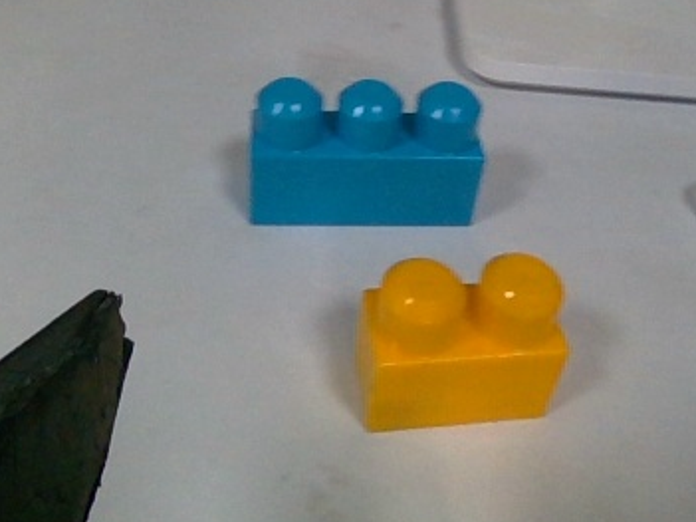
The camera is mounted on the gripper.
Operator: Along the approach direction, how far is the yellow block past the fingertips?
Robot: 107mm
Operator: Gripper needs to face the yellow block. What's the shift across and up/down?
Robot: right: 16mm, down: 103mm
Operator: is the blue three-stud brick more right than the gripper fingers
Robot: no
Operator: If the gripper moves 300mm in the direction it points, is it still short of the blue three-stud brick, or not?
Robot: no
